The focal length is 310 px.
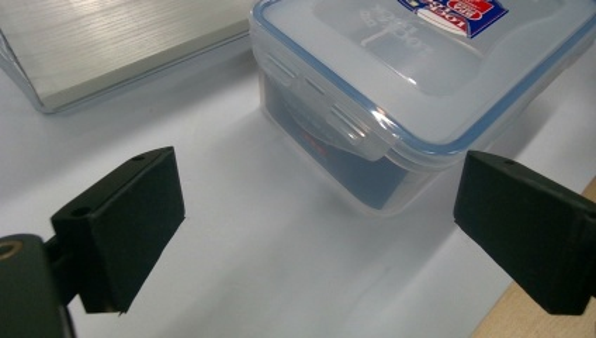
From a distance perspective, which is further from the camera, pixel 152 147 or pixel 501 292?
pixel 152 147

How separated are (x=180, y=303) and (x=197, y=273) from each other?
1.4 cm

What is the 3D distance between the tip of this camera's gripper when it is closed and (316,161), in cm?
7.3

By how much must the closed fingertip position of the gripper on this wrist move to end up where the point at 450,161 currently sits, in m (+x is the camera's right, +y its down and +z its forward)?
(0.047, -0.005, 0.001)

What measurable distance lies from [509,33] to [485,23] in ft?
0.042

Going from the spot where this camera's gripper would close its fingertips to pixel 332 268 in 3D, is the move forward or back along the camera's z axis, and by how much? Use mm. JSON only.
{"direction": "forward", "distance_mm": 41}

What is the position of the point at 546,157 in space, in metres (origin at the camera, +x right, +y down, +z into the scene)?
(0.168, -0.008, 0.205)

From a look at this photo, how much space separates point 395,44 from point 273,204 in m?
0.100

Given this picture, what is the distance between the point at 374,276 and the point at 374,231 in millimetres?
24

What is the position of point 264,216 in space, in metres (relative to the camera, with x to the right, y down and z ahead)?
(-0.018, 0.025, 0.164)

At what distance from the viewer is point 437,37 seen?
0.143 meters

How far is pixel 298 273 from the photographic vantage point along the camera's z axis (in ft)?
0.490

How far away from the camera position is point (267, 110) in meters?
0.197

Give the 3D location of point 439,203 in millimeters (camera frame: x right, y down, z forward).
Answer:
(82, 20, 178)

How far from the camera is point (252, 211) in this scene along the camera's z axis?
0.165 metres

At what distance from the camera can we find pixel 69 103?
18.5 cm

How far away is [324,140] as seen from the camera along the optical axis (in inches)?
5.84

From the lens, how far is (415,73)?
0.424 feet

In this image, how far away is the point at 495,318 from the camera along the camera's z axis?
147 millimetres

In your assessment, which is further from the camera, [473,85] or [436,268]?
[436,268]

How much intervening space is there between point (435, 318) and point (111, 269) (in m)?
0.140

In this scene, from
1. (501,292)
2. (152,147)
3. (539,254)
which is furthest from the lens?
(152,147)

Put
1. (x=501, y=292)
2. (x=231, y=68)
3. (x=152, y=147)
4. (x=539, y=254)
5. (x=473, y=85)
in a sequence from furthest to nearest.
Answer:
1. (x=231, y=68)
2. (x=152, y=147)
3. (x=501, y=292)
4. (x=473, y=85)
5. (x=539, y=254)

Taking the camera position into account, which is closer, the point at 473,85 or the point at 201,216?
the point at 473,85

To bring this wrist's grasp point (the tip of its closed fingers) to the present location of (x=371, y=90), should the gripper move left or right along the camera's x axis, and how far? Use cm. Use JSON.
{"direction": "right", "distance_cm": 2.0}

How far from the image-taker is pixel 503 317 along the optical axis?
5.84 inches

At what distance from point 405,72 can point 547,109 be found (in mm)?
179
